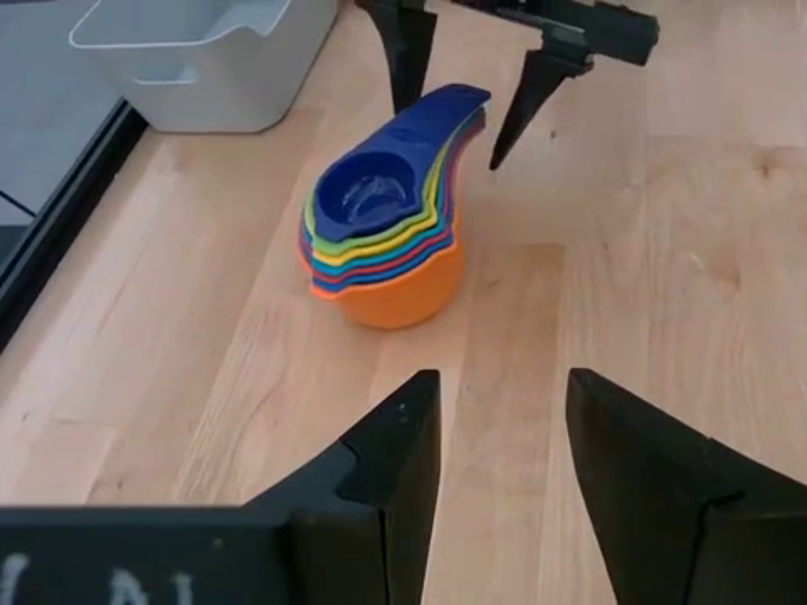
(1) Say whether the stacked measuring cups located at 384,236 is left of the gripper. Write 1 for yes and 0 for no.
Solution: 1
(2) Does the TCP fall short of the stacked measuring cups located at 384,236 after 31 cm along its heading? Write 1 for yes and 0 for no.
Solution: 0
